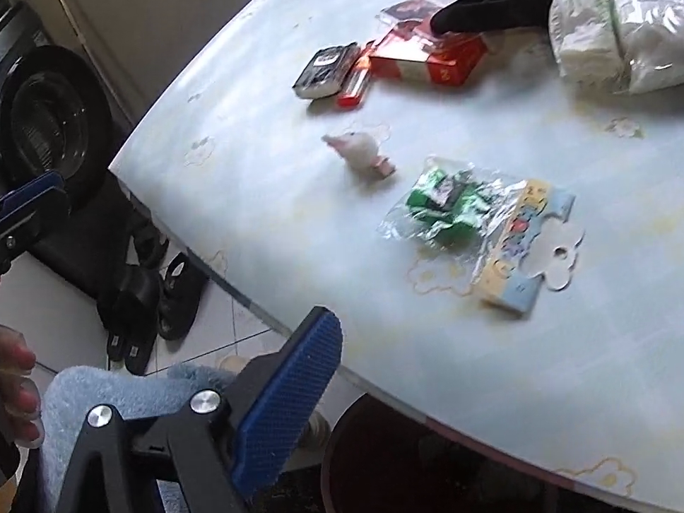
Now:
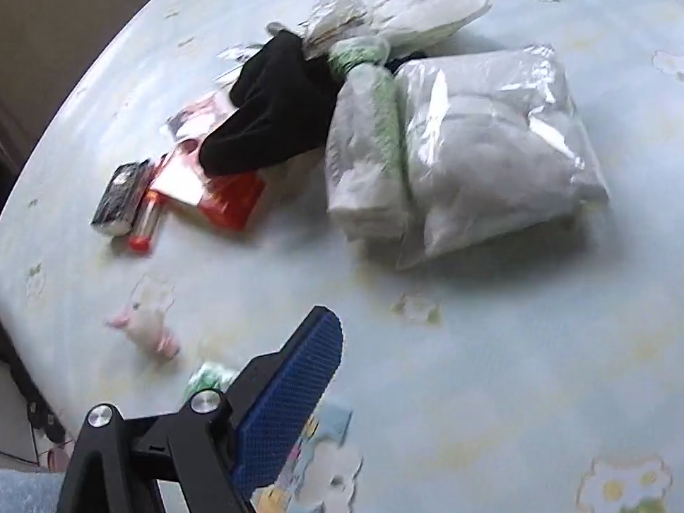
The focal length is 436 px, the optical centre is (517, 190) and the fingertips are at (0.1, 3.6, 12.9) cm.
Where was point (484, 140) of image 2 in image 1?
[674, 14]
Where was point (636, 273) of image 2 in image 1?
out of view
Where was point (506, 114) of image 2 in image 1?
[683, 3]
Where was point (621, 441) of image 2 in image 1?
out of view
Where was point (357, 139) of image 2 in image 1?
[579, 10]
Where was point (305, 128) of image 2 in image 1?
[527, 10]
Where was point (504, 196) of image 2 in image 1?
out of view
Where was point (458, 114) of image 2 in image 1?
out of view
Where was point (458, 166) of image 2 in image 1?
[658, 26]
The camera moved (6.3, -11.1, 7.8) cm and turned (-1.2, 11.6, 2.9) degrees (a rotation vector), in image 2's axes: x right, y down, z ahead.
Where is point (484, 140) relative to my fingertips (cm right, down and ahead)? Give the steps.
Same point in image 1: (674, 14)
Lens distortion: too large to triangulate
Depth by eye ≈ 21.3 cm
Right of the camera = (x - centre x) × depth / focal length = (484 - 517) × 21.3 / 436 = -1.6 cm
Down from the camera = (y - centre y) × depth / focal length = (140 - 190) × 21.3 / 436 = -2.4 cm
Offset = (right, down, depth) - fingertips = (-1.6, -2.4, 21.3) - (0.1, 3.6, 12.9) = (-1.7, -6.0, 8.4) cm
Between the fingers? no
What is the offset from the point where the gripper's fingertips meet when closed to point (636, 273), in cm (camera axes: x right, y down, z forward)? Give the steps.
Same point in image 1: out of view, so can't triangulate
Depth by eye ≈ 22.7 cm
Right of the camera ≈ 6.4 cm
Down from the camera ≈ 4.5 cm
Offset = (right, down, depth) - fingertips = (6.4, 4.5, 22.7) - (0.1, 3.6, 12.9) = (6.3, 0.9, 9.8) cm
Between the fingers? no
